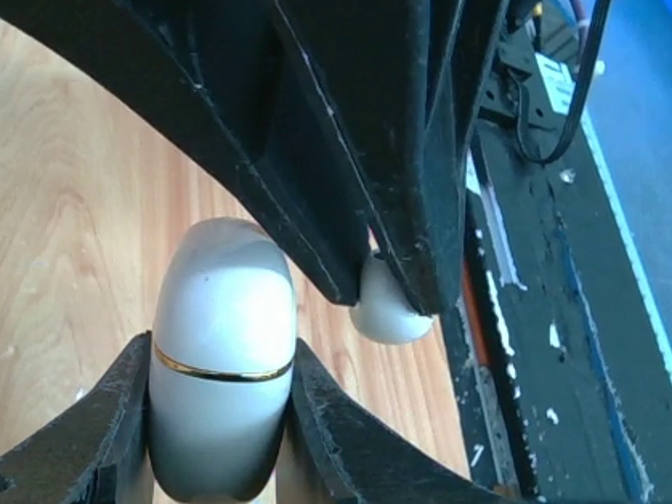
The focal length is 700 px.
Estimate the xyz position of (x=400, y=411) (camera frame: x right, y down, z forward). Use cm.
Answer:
(2.4, 6.3, 28.1)

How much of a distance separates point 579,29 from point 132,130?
0.38 metres

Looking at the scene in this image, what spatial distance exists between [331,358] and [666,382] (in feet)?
0.70

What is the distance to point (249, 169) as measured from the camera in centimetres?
10.2

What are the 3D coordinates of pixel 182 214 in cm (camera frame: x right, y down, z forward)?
(-5.9, -1.4, 25.9)

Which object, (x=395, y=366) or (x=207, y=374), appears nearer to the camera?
(x=207, y=374)

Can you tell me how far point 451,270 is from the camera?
124 mm

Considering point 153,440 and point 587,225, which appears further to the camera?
point 587,225

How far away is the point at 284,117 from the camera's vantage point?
0.11m

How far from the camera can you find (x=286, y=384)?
10.4 cm

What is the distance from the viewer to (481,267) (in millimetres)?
355

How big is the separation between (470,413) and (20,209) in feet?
0.70

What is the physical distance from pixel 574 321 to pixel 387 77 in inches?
12.46

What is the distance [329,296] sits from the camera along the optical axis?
0.427ft

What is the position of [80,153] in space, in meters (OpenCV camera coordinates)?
(-0.094, -0.036, 0.245)

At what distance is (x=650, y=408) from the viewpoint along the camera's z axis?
0.38m

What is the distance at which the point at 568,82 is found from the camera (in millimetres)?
482

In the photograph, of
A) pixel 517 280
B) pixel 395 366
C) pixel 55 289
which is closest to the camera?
pixel 55 289

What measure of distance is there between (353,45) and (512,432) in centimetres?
27.5

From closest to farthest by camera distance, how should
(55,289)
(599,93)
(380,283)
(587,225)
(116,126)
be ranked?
(380,283) < (55,289) < (116,126) < (587,225) < (599,93)

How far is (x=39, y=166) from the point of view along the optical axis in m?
0.23

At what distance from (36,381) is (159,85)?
14.5 cm

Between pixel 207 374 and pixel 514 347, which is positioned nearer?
pixel 207 374
